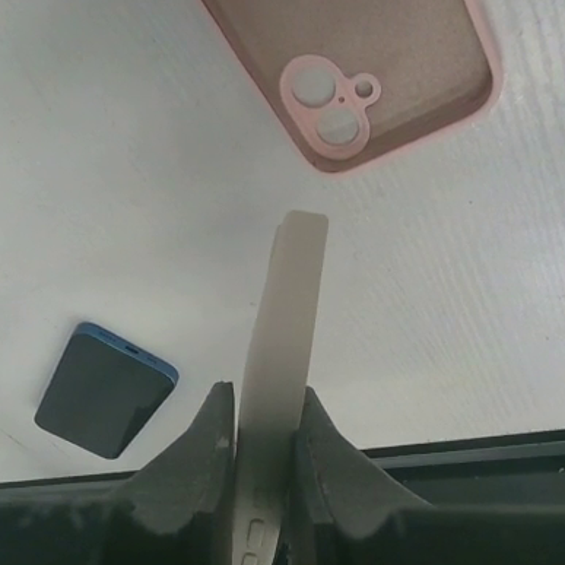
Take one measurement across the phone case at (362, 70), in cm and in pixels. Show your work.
Physical size ≈ 8.3 cm
Endpoints: (248, 70), (497, 70)
Apparent size = 497 - 248 = 249 px
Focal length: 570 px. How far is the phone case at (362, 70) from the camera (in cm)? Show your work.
Distance from the camera = focal length × physical size / apparent size = 570 × 8.3 / 249 = 19.0 cm
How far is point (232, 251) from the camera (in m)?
0.271
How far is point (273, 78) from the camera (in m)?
0.202
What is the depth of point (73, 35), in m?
0.211
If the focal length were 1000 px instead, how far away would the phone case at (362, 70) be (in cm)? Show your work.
Distance from the camera = focal length × physical size / apparent size = 1000 × 8.3 / 249 = 33.3 cm
